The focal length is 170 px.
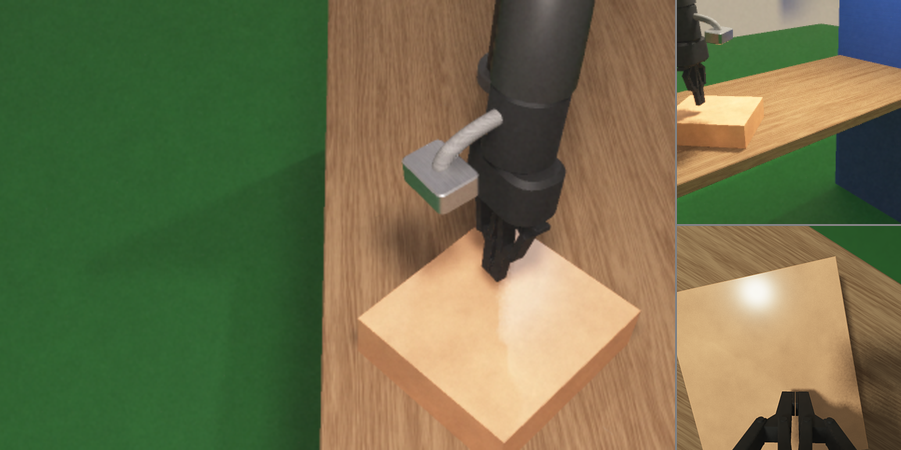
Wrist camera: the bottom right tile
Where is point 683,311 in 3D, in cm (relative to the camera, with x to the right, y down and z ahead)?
(-10.8, -2.8, 17.8)

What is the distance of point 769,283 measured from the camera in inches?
6.64

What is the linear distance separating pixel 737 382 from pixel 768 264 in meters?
0.15

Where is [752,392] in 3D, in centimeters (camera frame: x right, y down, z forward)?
(-3.9, 5.8, 18.2)

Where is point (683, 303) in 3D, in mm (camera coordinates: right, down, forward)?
(-108, -35, 177)

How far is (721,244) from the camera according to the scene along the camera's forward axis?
0.732 feet

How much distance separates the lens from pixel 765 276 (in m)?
0.17

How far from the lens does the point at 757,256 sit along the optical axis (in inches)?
8.73

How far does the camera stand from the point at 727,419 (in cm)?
18.8

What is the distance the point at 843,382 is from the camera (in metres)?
0.17

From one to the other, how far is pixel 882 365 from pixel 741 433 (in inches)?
7.61

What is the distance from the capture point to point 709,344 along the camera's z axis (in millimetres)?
180

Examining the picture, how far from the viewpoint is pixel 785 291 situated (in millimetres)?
168

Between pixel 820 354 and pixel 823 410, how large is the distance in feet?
0.20

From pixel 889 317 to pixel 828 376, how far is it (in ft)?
0.39

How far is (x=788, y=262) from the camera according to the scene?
220mm

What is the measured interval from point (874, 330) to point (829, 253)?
11.5cm
